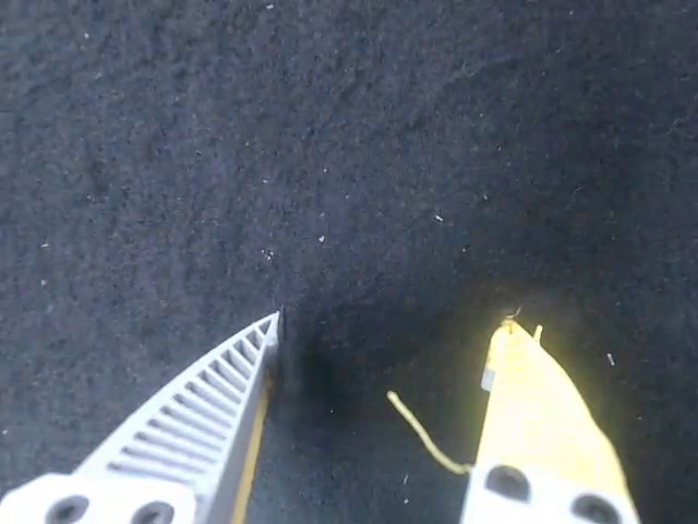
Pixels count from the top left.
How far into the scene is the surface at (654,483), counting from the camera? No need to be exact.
130 millimetres
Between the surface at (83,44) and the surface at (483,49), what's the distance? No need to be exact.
117 millimetres
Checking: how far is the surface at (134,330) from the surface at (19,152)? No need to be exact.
63 millimetres
